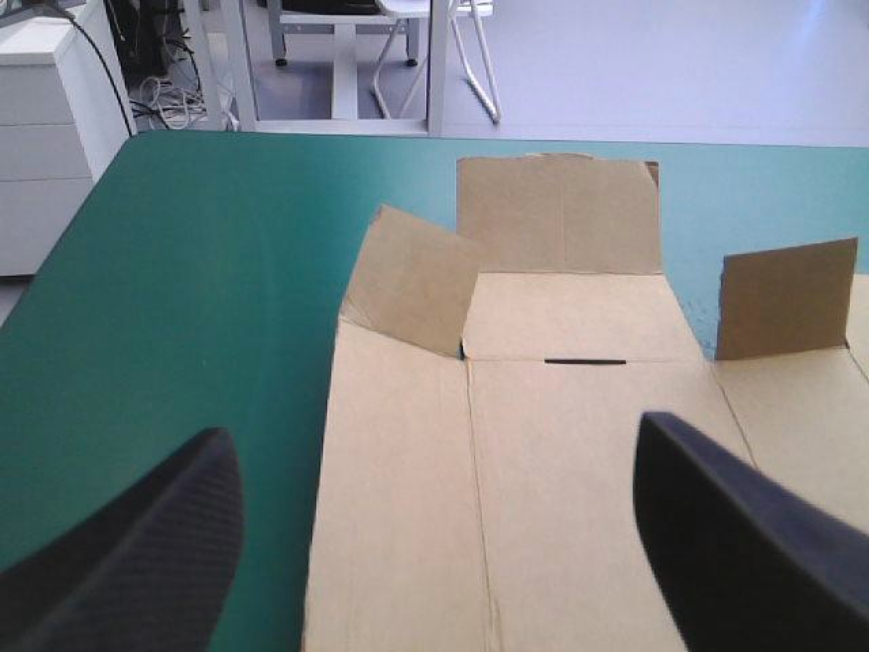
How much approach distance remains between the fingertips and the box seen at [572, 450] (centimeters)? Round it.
27 cm ahead.
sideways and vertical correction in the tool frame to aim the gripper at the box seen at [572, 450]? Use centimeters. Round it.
It's 9 cm to the right and 18 cm down.
